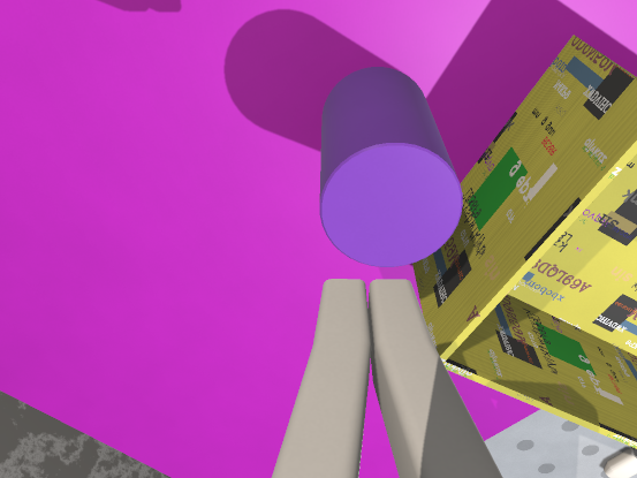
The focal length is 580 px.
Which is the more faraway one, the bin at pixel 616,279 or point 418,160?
bin at pixel 616,279
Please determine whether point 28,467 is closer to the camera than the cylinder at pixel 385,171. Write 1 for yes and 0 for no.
0
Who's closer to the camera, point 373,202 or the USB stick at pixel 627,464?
point 373,202
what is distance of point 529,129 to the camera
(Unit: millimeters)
224
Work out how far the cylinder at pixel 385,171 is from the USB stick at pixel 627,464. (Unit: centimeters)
30.1
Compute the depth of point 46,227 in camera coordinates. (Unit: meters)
0.275
